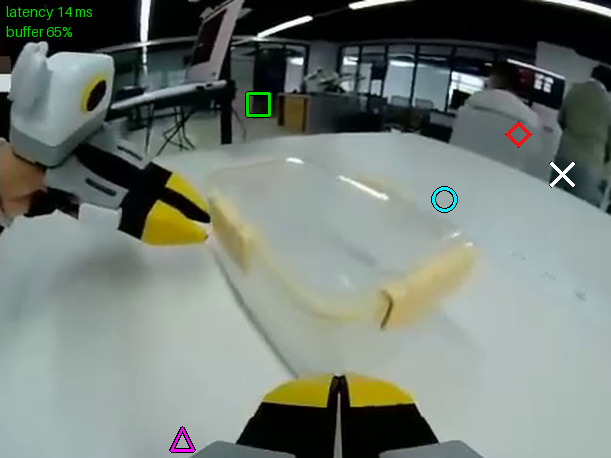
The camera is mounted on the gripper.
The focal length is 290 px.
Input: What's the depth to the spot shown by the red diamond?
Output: 36.0 in
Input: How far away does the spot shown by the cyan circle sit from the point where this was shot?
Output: 15.2 in
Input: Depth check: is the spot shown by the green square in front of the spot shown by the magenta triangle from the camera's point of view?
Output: no
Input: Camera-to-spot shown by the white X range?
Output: 58.5 in
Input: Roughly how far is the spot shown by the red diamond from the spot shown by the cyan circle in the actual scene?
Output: 36.1 in
